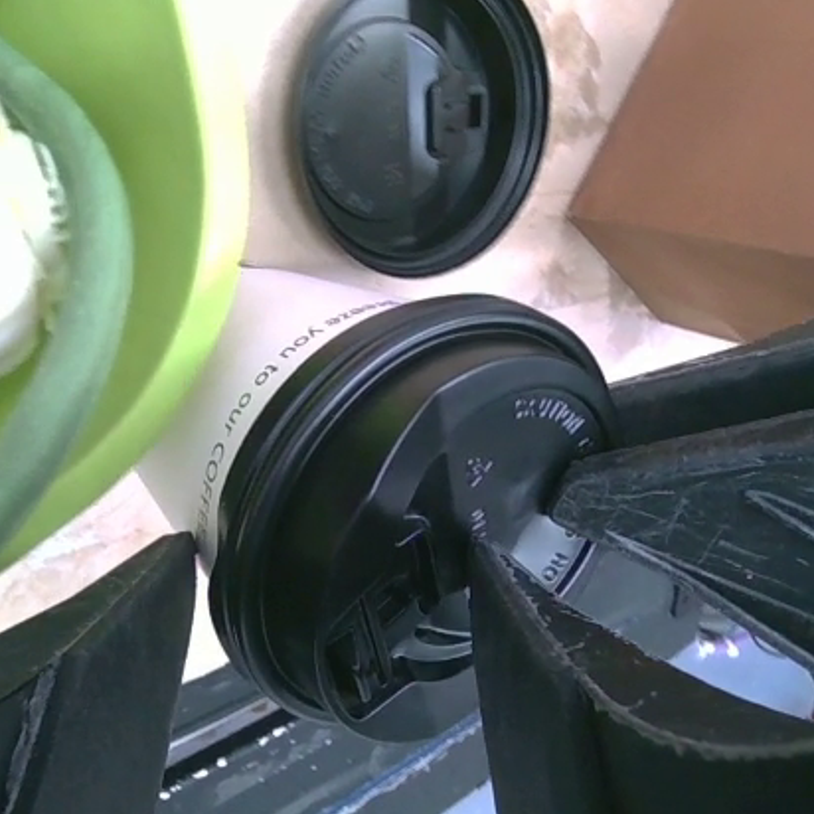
- end effector to the black lid at (423, 93) axial: 16cm
- left or right the black lid at (423, 93): Right
